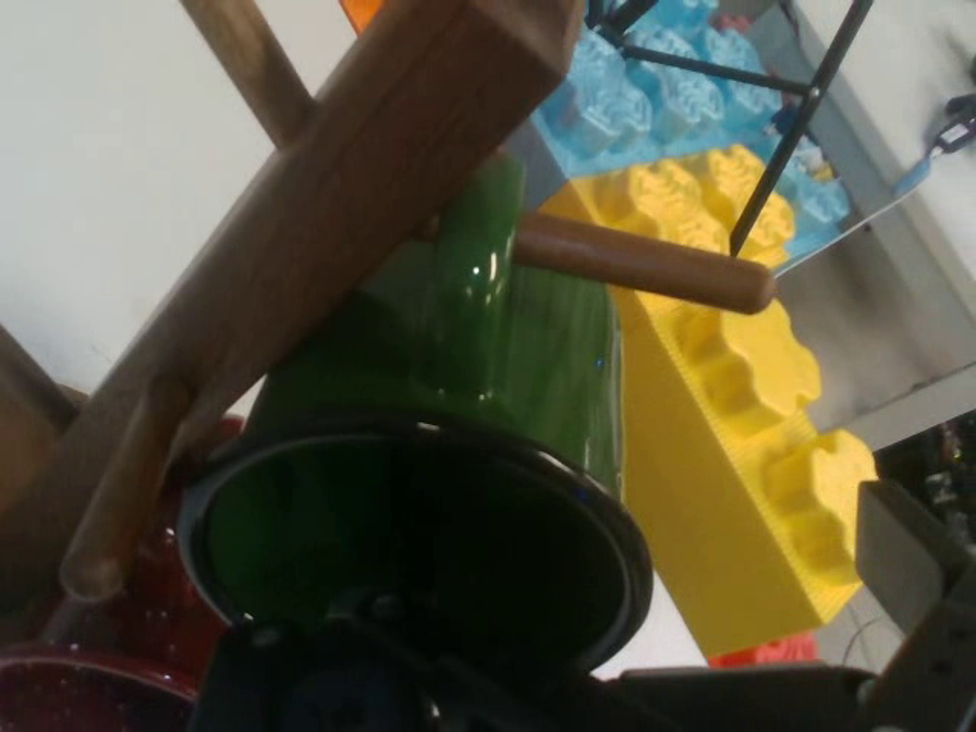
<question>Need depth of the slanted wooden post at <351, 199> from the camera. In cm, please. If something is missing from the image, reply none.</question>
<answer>15.1 centimetres</answer>
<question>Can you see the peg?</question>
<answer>yes</answer>
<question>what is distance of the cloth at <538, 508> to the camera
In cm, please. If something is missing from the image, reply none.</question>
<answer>none</answer>
